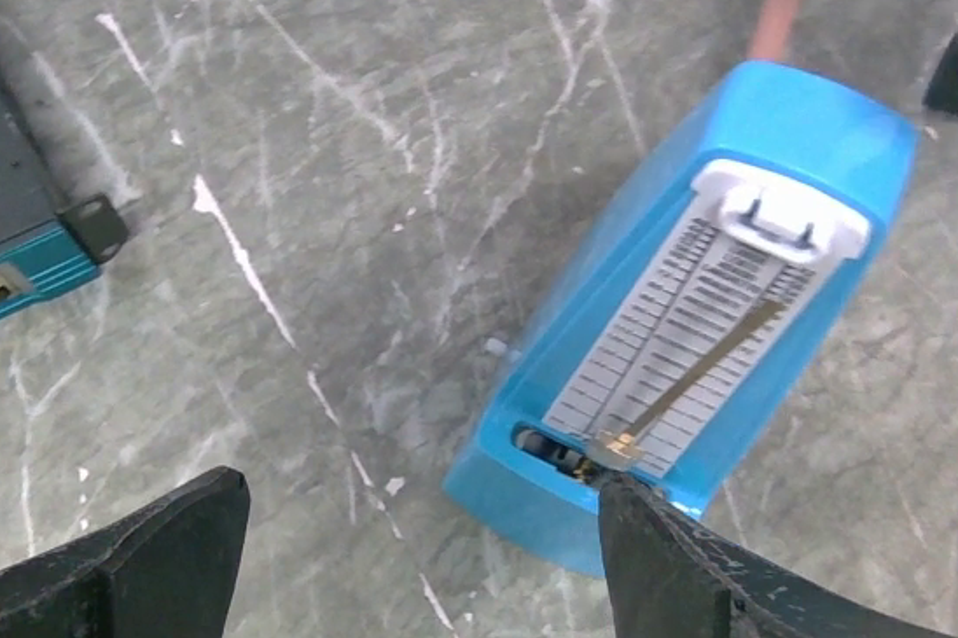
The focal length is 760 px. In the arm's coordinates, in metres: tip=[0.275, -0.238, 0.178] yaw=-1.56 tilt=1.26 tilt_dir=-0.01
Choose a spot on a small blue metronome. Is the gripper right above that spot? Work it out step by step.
Small blue metronome: at (707, 284)
Going straight down, the gripper lands at: (408, 587)
Offset right in the picture ≈ 0.060 m
Offset up in the picture ≈ 0.045 m
Picture right, in the arm's axes = (cos(yaw), sin(yaw)) = (cos(-1.56), sin(-1.56)) = (0.011, -1.000)
Picture up, in the arm's axes = (-sin(yaw), cos(yaw)) = (1.000, 0.011)
Move = offset right · picture right + offset up · picture up = 0.060 · (0.011, -1.000) + 0.045 · (1.000, 0.011) = (0.046, -0.060) m
New position = tip + move = (0.275, -0.238) + (0.046, -0.060) = (0.321, -0.298) m
Distance to move = √(0.046² + (-0.060)²) = 0.076 m
Lined up (within 0.02 m)? 0.076 ≥ 0.02, so no
